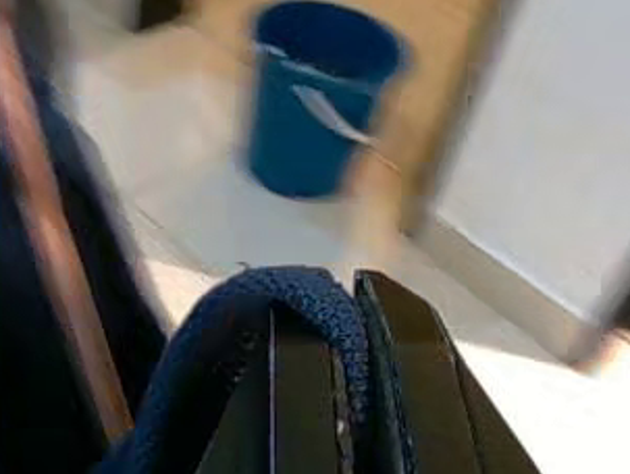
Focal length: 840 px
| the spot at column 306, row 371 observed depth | 8.2 centimetres |
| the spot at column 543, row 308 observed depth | 123.8 centimetres |
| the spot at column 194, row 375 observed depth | 9.8 centimetres |
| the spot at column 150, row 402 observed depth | 10.4 centimetres |
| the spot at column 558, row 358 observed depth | 125.9 centimetres |
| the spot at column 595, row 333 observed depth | 119.6 centimetres |
